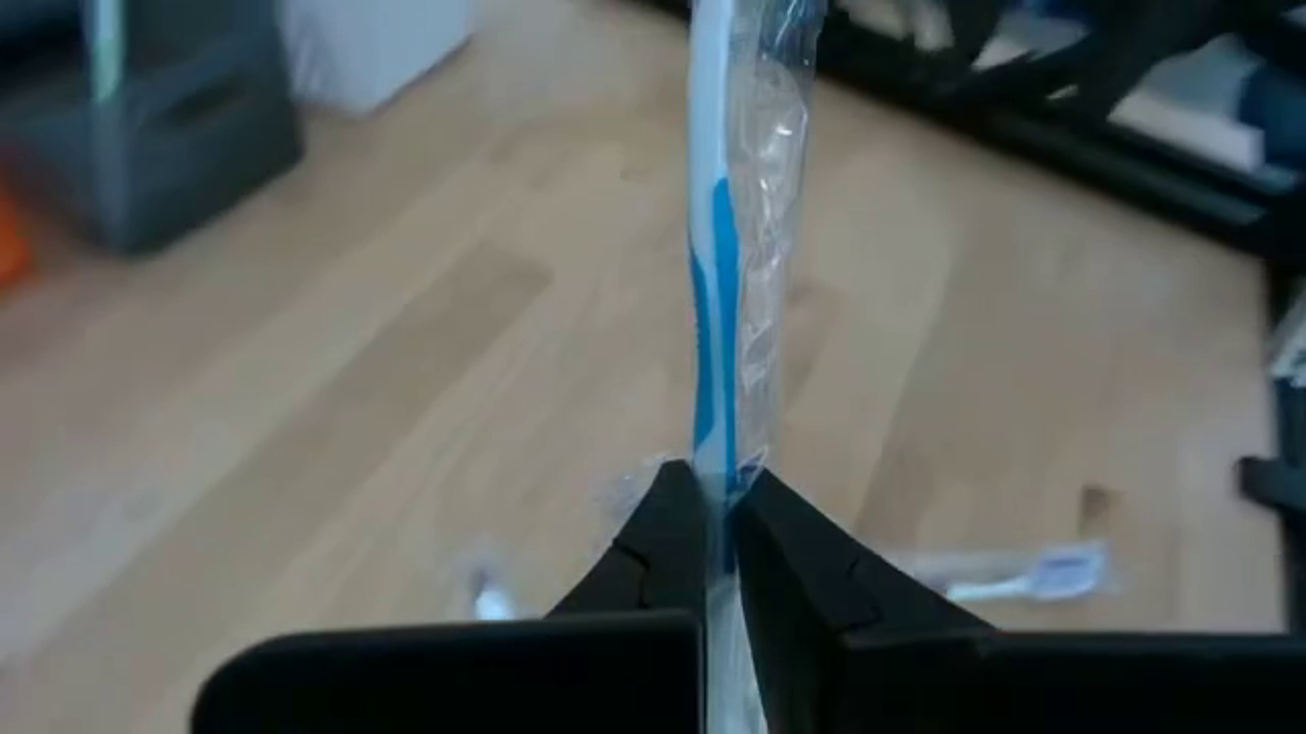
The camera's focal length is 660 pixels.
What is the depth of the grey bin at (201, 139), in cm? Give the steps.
Real size ~ 12.8 cm
Opposite edges: (40, 198), (281, 37)
Size in pixels = sqrt((281 - 40)**2 + (198 - 37)**2) = 290 px
Depth = focal length * real size / size in pixels = 660 * 12.8 / 290 = 29.1 cm
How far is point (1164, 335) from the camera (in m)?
0.384
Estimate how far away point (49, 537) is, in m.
0.242
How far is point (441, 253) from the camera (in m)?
0.347
